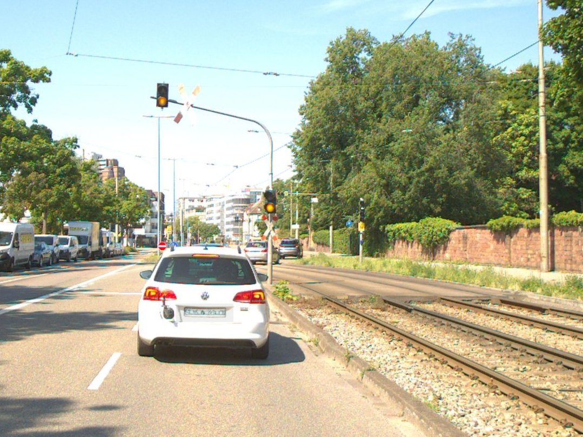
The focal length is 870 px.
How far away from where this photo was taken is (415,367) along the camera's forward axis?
35.8 ft

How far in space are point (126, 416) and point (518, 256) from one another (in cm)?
3564

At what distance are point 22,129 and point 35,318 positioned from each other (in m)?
32.8

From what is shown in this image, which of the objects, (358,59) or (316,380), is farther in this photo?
(358,59)

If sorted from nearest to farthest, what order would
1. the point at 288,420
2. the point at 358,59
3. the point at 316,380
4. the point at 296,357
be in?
the point at 288,420
the point at 316,380
the point at 296,357
the point at 358,59

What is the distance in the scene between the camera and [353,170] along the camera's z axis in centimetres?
7300

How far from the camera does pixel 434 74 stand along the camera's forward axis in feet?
228

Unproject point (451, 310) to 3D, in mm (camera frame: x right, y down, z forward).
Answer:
(3533, 1956, 19656)

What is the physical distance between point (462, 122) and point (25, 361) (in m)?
63.8

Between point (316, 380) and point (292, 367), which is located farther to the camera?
point (292, 367)

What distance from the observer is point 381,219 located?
68534 millimetres

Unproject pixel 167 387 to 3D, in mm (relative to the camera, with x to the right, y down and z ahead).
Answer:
(-1296, 1674, 8992)

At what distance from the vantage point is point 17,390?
860 centimetres

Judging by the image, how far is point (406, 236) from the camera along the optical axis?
6246 centimetres

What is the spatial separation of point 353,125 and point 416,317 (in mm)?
56915

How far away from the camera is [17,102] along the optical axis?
1978 inches

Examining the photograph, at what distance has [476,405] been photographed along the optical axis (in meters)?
8.65

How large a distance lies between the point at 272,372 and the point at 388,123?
58.2m

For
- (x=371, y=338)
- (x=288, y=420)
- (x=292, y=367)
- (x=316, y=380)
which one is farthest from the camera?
(x=371, y=338)

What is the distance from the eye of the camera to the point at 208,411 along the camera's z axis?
306 inches

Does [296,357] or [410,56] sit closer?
[296,357]

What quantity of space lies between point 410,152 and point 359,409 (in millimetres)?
62027

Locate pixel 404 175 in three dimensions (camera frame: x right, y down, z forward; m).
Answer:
(8.57, -3.09, 67.51)
